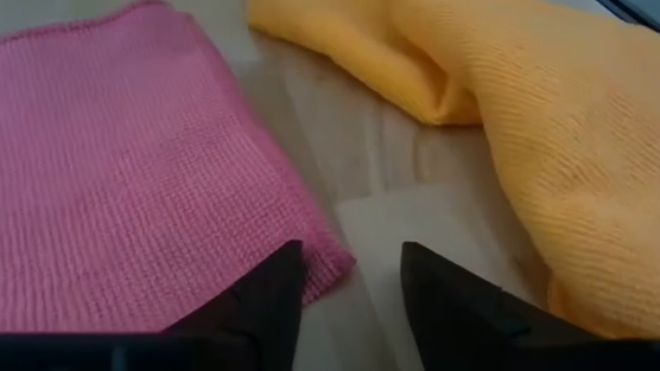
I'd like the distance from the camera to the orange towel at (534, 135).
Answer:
Along the camera's viewing axis, the orange towel at (534, 135) is 10.4 cm out.
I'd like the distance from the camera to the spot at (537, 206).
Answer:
Along the camera's viewing axis, the spot at (537, 206) is 10.0 cm out.
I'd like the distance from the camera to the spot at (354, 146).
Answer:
Along the camera's viewing axis, the spot at (354, 146) is 13.3 cm out.
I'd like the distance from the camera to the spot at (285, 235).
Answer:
Along the camera's viewing axis, the spot at (285, 235) is 11.0 cm out.
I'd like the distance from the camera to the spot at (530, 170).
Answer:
Along the camera's viewing axis, the spot at (530, 170) is 10.3 cm out.
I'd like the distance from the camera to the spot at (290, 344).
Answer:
Along the camera's viewing axis, the spot at (290, 344) is 8.3 cm out.
